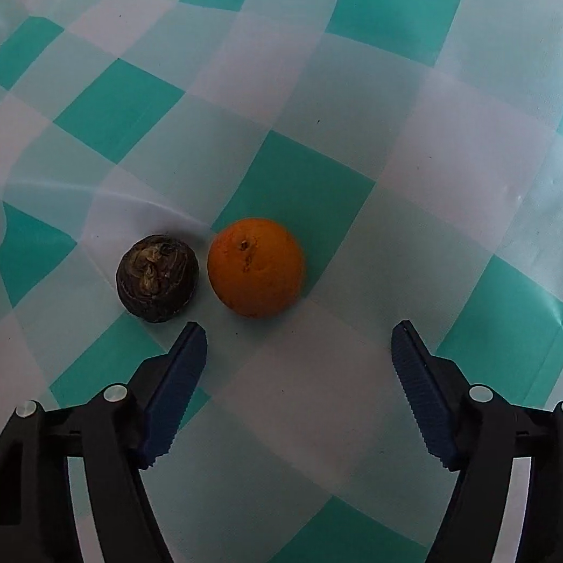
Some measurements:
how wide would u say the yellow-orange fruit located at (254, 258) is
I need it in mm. It's about 37 mm across.
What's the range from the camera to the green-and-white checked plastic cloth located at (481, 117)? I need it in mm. Looks like 113 mm.
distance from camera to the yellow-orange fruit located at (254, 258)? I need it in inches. Close to 4.6 in.
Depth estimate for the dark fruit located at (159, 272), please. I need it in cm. I'd estimate 12.4 cm.
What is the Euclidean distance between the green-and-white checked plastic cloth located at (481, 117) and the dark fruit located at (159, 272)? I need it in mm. 145 mm
